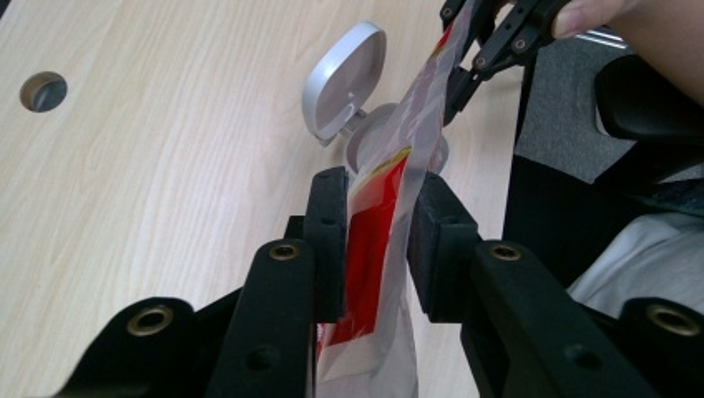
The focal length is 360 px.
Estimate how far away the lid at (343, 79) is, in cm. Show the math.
True size ≈ 7.5 cm
Opposite edges: (307, 123), (382, 33)
Size in pixels = √((382 − 307)² + (123 − 33)²) = 117 px
Distance from the camera = focal length × true size / size in pixels = 360 × 7.5 / 117 = 23.1 cm
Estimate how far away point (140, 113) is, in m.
0.387
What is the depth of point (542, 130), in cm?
108.4
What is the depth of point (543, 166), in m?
0.504
